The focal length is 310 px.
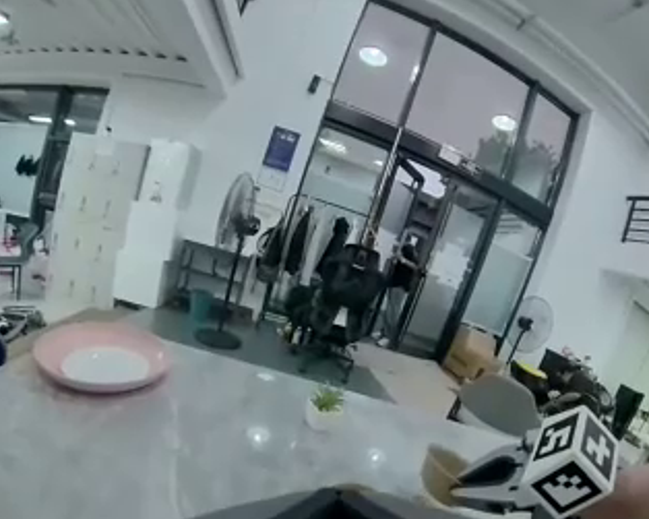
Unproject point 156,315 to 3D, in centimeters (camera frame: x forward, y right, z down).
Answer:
(271.6, -158.9, 46.5)

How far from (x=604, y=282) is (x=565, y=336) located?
115.0 cm

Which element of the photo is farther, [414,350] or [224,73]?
[414,350]

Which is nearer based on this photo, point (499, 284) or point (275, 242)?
point (275, 242)

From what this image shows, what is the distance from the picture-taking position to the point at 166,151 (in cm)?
300.1

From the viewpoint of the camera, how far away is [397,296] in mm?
4068

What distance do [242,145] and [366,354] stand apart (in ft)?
8.988

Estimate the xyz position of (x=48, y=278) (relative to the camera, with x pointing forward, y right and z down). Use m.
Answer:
(2.795, -2.972, 0.032)

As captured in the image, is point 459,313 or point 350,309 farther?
point 459,313

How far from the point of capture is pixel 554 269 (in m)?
3.900

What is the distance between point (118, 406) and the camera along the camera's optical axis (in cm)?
39.4

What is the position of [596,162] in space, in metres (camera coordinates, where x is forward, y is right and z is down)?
(3.883, 3.996, -1.701)

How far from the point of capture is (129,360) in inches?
20.34

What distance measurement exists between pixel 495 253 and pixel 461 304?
2.966ft

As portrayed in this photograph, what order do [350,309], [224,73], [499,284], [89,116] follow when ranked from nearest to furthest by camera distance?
[350,309] → [224,73] → [89,116] → [499,284]

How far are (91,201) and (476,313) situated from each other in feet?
16.114

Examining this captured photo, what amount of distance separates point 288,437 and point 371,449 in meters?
0.154

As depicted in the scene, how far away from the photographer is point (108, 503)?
226mm

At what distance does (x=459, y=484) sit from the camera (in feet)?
1.006

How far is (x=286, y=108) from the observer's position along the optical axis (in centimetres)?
345.7

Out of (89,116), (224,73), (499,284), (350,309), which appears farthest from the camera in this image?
(499,284)

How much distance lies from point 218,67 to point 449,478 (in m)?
3.484

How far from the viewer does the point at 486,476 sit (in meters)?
0.301
